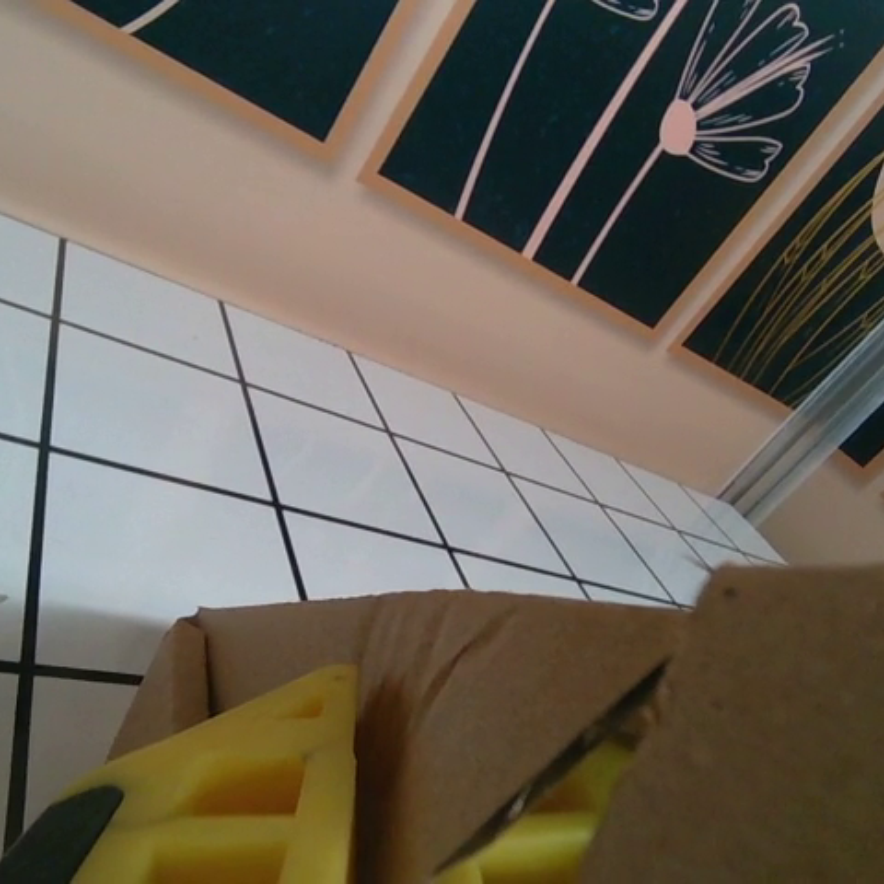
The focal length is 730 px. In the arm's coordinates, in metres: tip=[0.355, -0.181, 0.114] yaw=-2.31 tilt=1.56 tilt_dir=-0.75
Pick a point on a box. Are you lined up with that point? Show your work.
Box: at (800, 756)
Where the gripper would land if it went straight down: (379, 711)
Offset right in the picture ≈ -0.003 m
Offset up in the picture ≈ -0.041 m
Picture right, in the arm's axes = (cos(yaw), sin(yaw)) = (cos(-2.31), sin(-2.31)) = (-0.674, -0.739)
Picture up, in the arm's axes = (-sin(yaw), cos(yaw)) = (0.739, -0.674)
Move = offset right × picture right + offset up × picture up = -0.003 × (-0.674, -0.739) + (-0.041) × (0.739, -0.674) = (-0.028, 0.030) m
Goal = tip + move = (0.355, -0.181) + (-0.028, 0.030) = (0.327, -0.151) m
Length of the move = √((-0.028)² + 0.030²) = 0.041 m
Lined up (within 0.02 m)? 0.041 ≥ 0.02, so no
